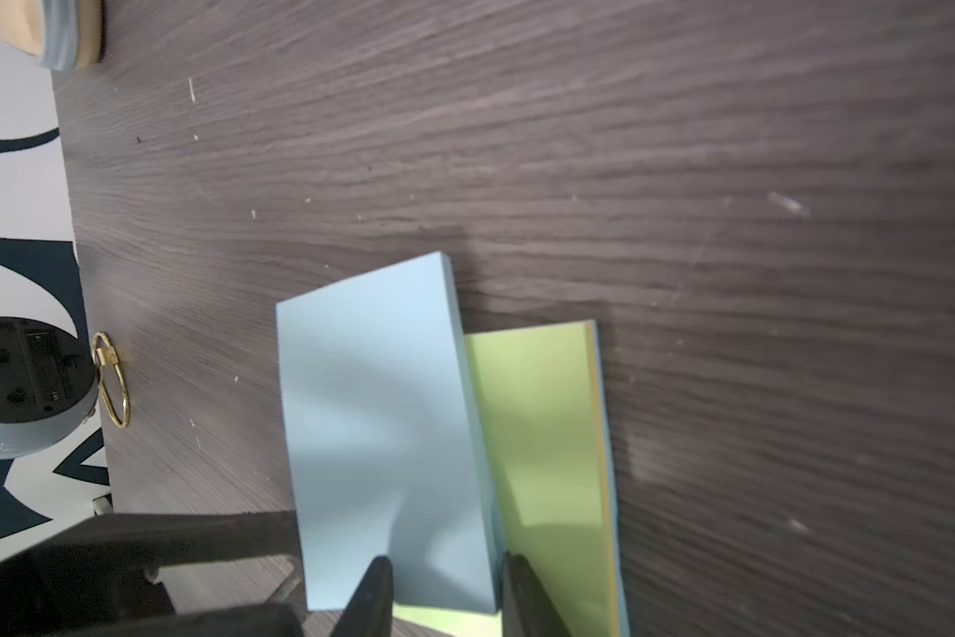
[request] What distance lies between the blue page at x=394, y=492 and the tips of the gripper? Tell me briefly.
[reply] The blue page at x=394, y=492 lies roughly 2.4 cm from the fingertips.
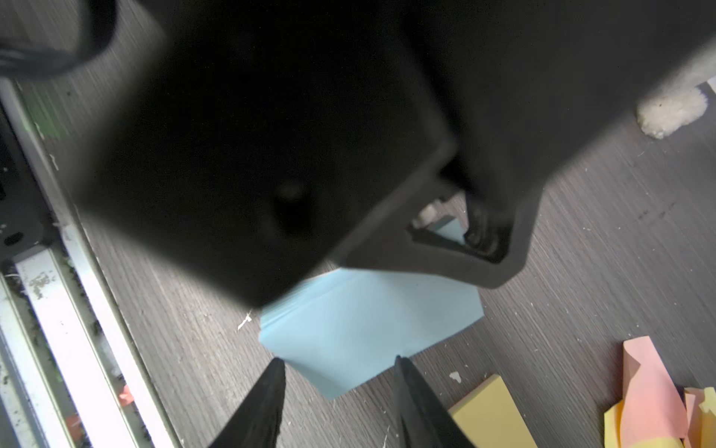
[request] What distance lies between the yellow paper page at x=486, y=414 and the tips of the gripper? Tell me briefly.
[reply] The yellow paper page at x=486, y=414 lies roughly 17.1 cm from the fingertips.
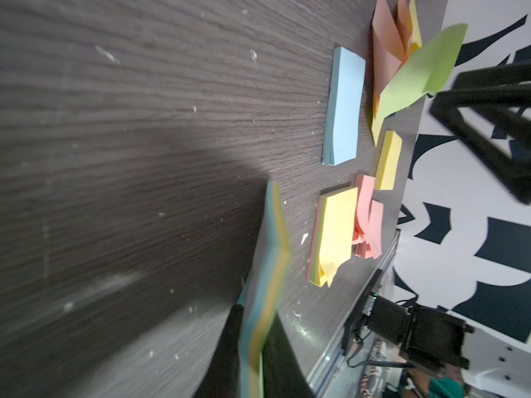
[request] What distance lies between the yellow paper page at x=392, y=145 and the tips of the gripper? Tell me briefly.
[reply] The yellow paper page at x=392, y=145 lies roughly 31.2 cm from the fingertips.
